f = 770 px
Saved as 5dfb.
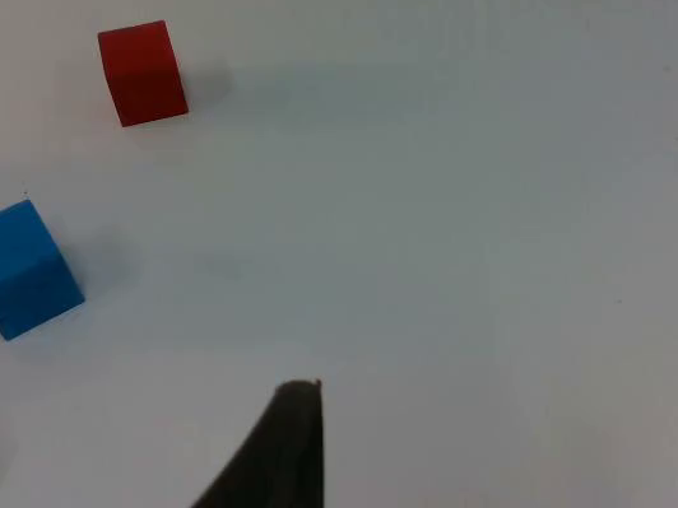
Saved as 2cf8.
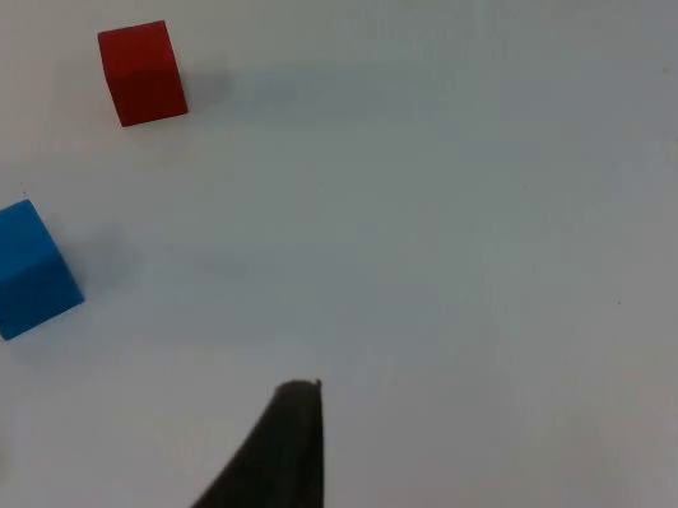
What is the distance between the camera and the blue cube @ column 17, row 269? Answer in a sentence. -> Measured from the camera, the blue cube @ column 17, row 269 is 16.8 inches away.
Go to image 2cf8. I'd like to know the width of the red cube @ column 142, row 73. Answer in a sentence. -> The span of the red cube @ column 142, row 73 from edge to edge is 1.9 inches.
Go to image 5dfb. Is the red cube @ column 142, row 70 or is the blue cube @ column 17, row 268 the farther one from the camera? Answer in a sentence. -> Between the red cube @ column 142, row 70 and the blue cube @ column 17, row 268, the one lying at greater depth is the red cube.
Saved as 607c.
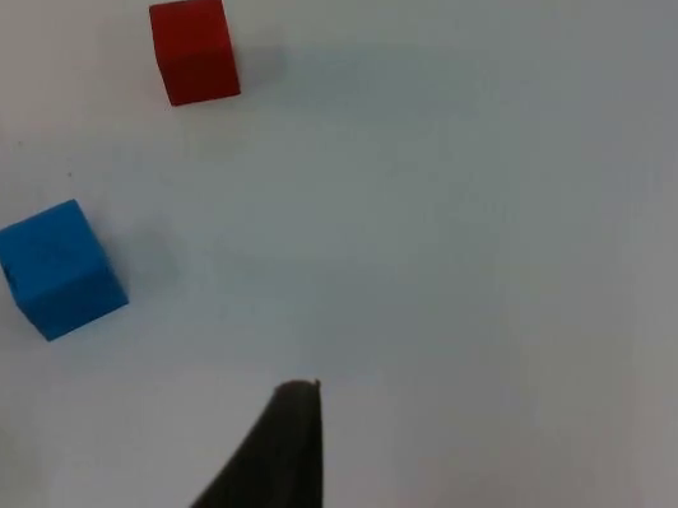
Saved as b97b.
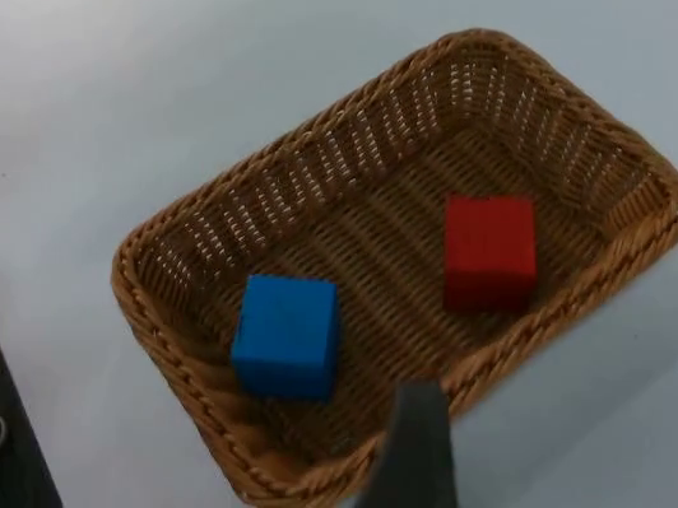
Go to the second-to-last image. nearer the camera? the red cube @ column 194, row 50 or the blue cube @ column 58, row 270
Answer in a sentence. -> Looking at the red cube @ column 194, row 50 and the blue cube @ column 58, row 270, what sits nearer the lens is the blue cube.
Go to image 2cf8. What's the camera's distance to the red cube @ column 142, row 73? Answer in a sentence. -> The red cube @ column 142, row 73 appears at a camera distance of 21.1 inches.
